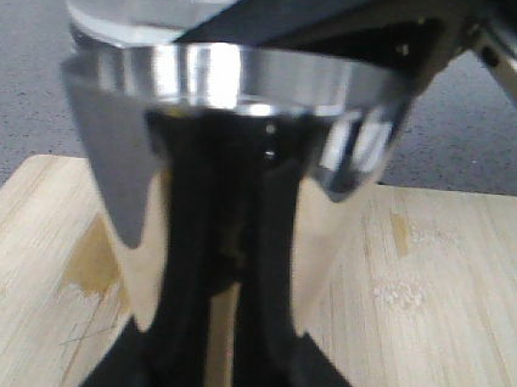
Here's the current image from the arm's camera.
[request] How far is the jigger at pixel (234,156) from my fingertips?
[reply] 0.067 meters
